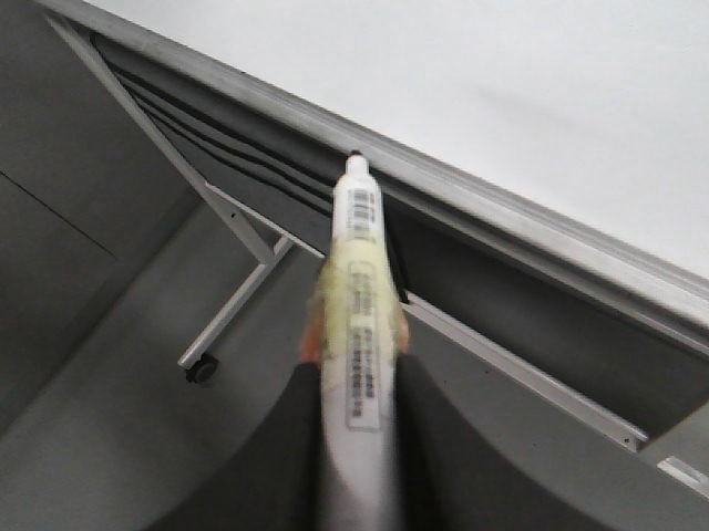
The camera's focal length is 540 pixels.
[request] Which is closer to where the photo was taken from, the surface at (383, 148) or the surface at (547, 144)?
[reply] the surface at (547, 144)
[request] Which is closer to where the photo was taken from, the surface at (427, 191) or the surface at (233, 332)?
[reply] the surface at (427, 191)
[request] Which is closer to where the photo was taken from, the surface at (328, 510) or the surface at (187, 326)?
[reply] the surface at (328, 510)
[request] I want to know how far the surface at (29, 320) is from the camera. Answer in m. Roughly is fine.
[reply] roughly 1.12 m
[request] Distance between the surface at (328, 510) and the surface at (427, 191) please
Answer in m. Roughly is fine.
[reply] roughly 0.23 m
